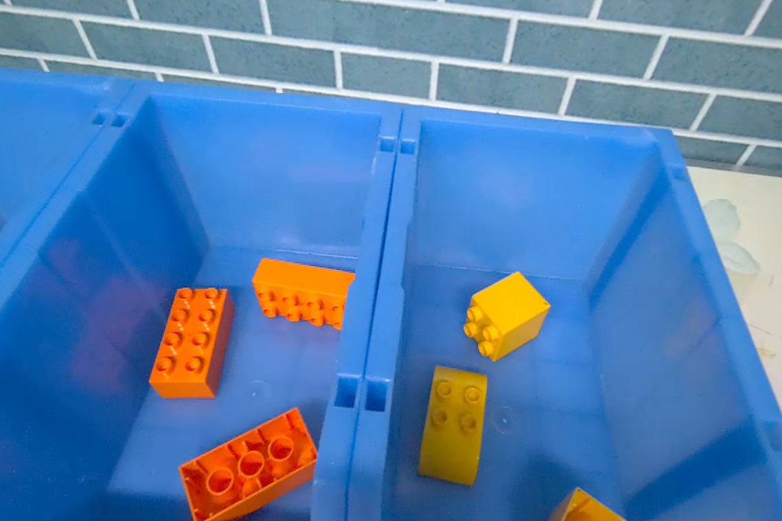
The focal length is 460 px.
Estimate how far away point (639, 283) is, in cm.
25.9
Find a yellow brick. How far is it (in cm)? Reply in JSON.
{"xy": [508, 309], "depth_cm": 28.8}
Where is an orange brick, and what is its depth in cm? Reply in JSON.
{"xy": [256, 467], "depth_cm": 24.8}
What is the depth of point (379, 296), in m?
0.189
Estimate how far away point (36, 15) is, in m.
0.441
